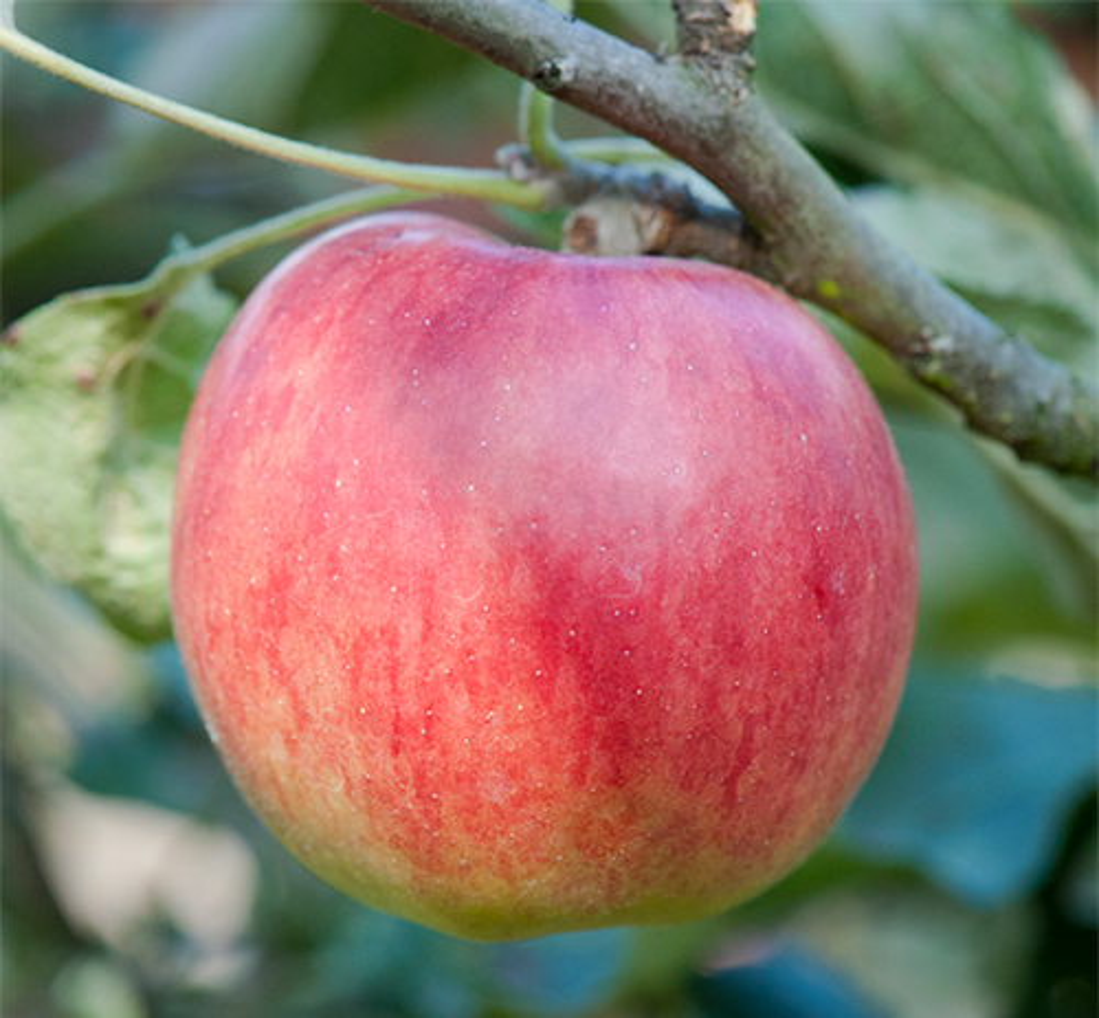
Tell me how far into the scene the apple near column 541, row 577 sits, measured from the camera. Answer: 18.8 centimetres
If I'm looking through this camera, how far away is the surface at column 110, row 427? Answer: 24.6 centimetres
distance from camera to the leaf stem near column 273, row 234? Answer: 22.4 centimetres
